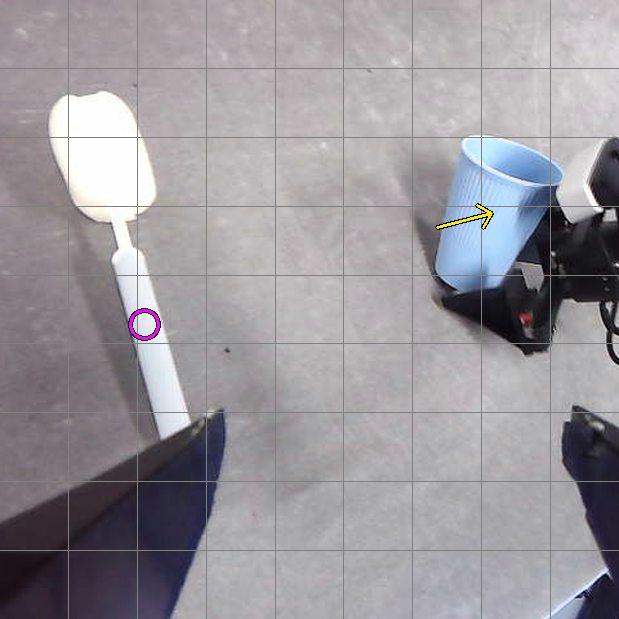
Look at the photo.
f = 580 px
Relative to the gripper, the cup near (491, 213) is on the right.
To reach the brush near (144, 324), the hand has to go left.
